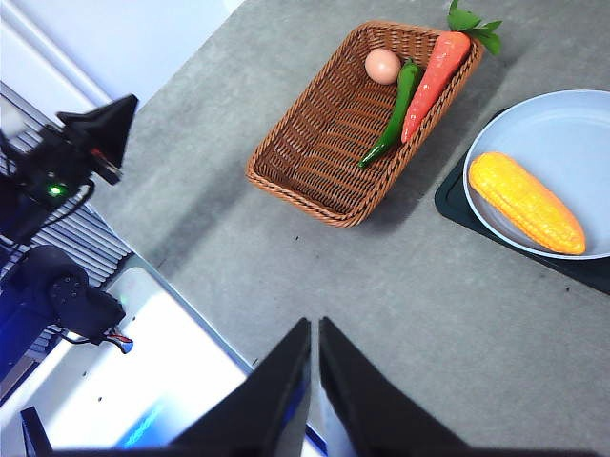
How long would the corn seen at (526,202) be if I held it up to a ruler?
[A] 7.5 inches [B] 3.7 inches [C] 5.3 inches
C
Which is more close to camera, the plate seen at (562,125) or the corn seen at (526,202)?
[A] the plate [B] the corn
B
